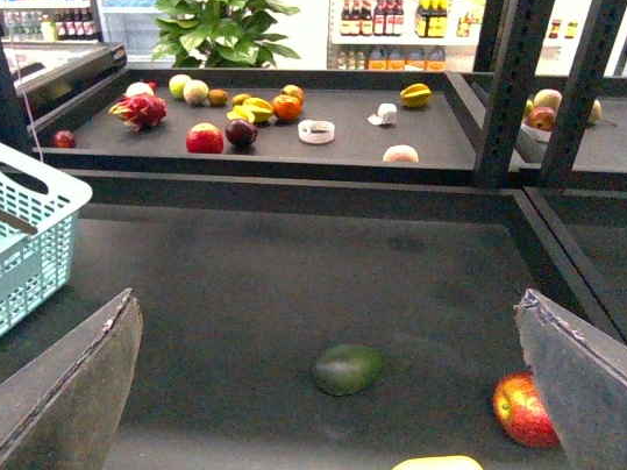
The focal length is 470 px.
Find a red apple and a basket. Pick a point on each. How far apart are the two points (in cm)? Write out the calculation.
Red apple: pixel (205, 137), depth ≈ 114.1 cm
Basket: pixel (1, 272), depth ≈ 59.7 cm
Gap in the image plane ≈ 30.1 cm
Depth gap = 114.1 − 59.7 = 54.4 cm
Total distance = √(gap in the image plane² + depth gap²) = √(30.1² + 54.4²) = 62.2 cm
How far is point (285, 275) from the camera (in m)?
0.79
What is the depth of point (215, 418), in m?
0.56
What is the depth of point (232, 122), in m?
1.22
